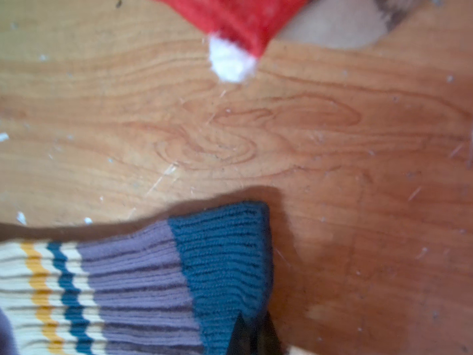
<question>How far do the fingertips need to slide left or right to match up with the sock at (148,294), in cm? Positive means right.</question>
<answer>-5.2</answer>
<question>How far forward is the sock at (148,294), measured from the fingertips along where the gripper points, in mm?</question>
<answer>15</answer>
